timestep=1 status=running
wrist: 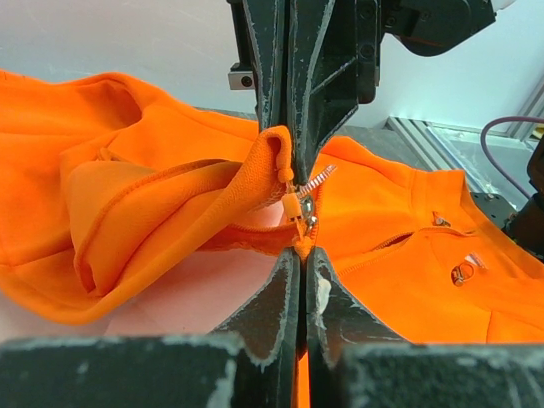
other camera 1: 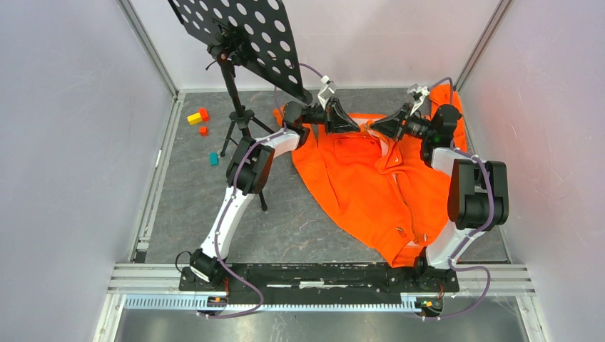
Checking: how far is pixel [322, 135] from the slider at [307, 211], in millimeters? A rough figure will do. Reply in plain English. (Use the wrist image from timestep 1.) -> The distance of pixel [322, 135] from the slider at [307, 211] is about 51 millimetres.
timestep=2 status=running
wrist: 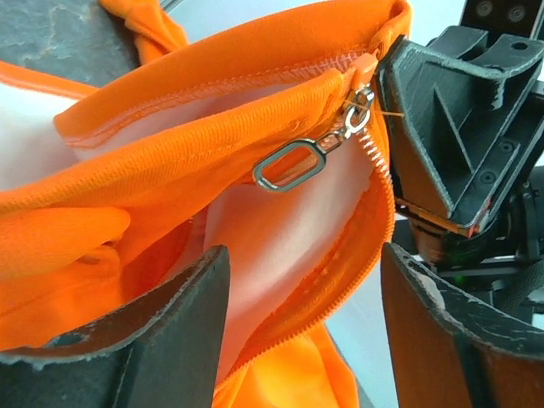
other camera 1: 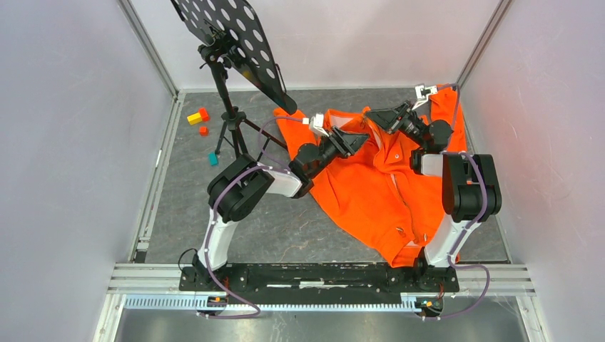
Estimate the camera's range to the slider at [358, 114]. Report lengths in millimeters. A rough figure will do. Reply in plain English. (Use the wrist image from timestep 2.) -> From where the picture was taken, the slider at [358, 114] is about 131 millimetres away.
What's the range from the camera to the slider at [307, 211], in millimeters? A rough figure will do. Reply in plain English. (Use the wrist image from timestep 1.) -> As far as I can tell, the slider at [307, 211] is 150 millimetres from the camera.
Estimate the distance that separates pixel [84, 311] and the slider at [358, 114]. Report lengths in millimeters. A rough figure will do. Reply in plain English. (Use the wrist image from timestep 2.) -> The distance of pixel [84, 311] from the slider at [358, 114] is about 223 millimetres.
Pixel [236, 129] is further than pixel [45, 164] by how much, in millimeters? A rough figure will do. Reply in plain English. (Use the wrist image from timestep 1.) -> The camera's distance to pixel [236, 129] is greater than its distance to pixel [45, 164] by 77 millimetres.
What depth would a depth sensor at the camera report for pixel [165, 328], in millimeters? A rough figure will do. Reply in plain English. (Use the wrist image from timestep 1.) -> Measured from the camera, pixel [165, 328] is 307 millimetres away.
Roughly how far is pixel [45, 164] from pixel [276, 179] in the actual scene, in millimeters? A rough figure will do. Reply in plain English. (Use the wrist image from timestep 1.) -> Taking depth into account, pixel [45, 164] and pixel [276, 179] are 304 millimetres apart.
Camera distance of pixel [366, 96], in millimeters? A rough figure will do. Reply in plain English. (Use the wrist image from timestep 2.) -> Looking through the camera, pixel [366, 96] is about 127 millimetres away.
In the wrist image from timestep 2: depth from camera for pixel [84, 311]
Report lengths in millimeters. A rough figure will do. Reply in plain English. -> Seen from the camera, pixel [84, 311] lies at a depth of 276 millimetres.
